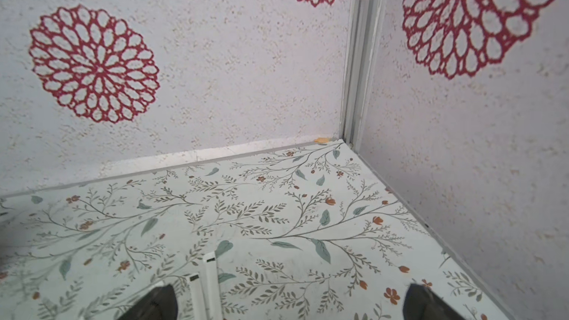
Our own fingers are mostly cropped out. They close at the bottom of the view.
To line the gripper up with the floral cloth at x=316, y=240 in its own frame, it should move 3.5cm right and 15.8cm down.
